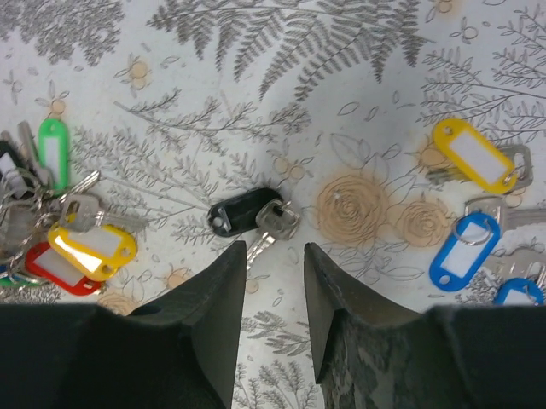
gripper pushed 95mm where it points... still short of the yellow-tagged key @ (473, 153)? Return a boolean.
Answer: False
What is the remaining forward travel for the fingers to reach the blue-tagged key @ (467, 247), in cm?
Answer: Still 1.9cm.
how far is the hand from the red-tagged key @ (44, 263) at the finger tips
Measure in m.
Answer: Close to 0.160m.
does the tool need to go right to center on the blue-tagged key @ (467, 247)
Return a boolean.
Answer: True
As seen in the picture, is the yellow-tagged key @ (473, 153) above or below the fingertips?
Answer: The yellow-tagged key @ (473, 153) appears above the fingertips in the picture.
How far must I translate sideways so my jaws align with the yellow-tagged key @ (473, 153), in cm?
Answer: Estimate: 10.2cm right.
